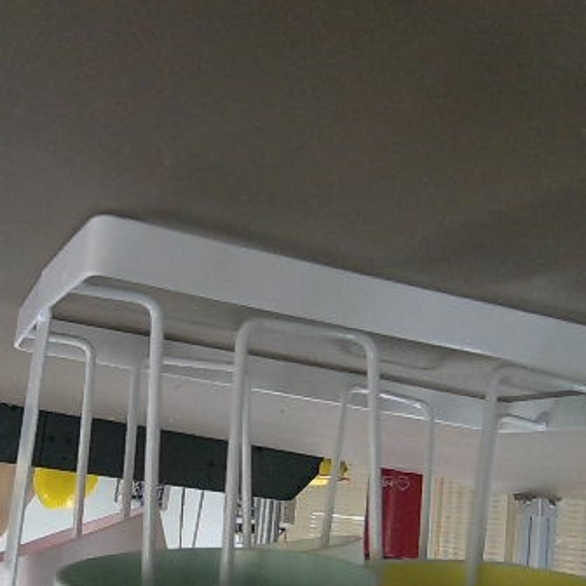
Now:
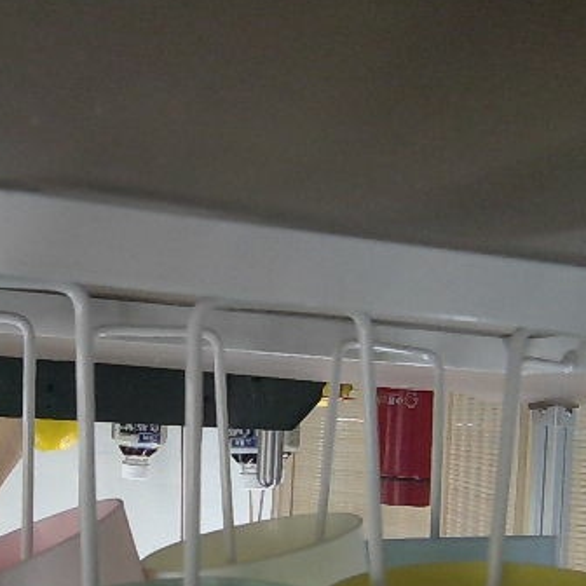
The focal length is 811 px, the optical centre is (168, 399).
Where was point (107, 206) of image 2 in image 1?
[192, 236]
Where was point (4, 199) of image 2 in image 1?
[120, 224]
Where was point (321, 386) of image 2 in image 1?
[319, 461]
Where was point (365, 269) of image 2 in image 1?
[378, 300]
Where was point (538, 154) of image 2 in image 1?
[503, 208]
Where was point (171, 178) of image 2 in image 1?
[247, 215]
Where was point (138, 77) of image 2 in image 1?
[248, 136]
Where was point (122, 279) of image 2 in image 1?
[200, 290]
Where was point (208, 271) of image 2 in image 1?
[262, 290]
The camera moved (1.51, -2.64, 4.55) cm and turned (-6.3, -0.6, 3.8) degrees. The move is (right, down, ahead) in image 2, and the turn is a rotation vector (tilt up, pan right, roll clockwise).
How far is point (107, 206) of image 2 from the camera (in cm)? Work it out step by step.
Match in image 1: (192, 236)
Lens distortion: small
Without the rotation = (192, 236) rotated by (6.3, 0.6, -3.8) degrees = (187, 139)
Disparity in x = 187 − 107 = 80 px
Pixels from centre = 187 − 168 = 19 px
Depth = (focal length × move right − pixels from centre × move ahead) / disparity = (811 × 1.51 − 19 × 4.55) / 80 = (1224.61 − 86.45) / 80 = 1138.16 / 80 = 14.2 cm
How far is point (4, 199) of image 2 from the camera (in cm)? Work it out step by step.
Match in image 1: (120, 224)
Lens distortion: small
Without the rotation = (120, 224) rotated by (6.3, 0.6, -3.8) degrees = (112, 132)
Disparity in x = 112 − 4 = 108 px
Pixels from centre = 112 − 168 = -56 px
Depth = (focal length × move right − pixels from centre × move ahead) / disparity = (811 × 1.51 − (-56) × 4.55) / 108 = (1224.61 − (-254.8)) / 108 = 1479.41 / 108 = 13.7 cm
